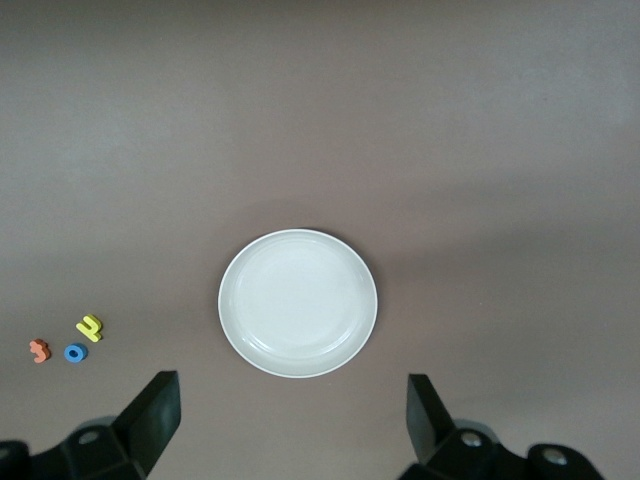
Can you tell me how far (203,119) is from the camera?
0.455 m

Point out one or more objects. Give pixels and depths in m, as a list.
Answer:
- beige plate [297, 303]: 0.504 m

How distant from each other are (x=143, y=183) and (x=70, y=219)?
0.105 meters

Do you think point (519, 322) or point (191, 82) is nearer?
point (191, 82)

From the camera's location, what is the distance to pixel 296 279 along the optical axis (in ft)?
1.629

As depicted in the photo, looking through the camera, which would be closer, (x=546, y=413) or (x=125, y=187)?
(x=125, y=187)

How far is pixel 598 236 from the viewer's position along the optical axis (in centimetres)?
49.6

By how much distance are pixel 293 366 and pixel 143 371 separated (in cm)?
20.7

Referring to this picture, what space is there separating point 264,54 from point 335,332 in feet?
1.154

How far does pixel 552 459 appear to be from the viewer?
0.094 metres

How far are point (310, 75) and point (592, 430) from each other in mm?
629

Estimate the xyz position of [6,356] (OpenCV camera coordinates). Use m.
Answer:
(-0.425, 0.154, 0.515)

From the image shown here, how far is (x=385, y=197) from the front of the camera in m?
0.480

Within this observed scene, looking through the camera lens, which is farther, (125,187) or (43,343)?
(43,343)

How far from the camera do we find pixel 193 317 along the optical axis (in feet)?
1.671

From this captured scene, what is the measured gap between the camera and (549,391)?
54.2 cm

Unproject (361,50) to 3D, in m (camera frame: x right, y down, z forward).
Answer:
(0.045, -0.220, 0.443)

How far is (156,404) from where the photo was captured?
0.412 feet
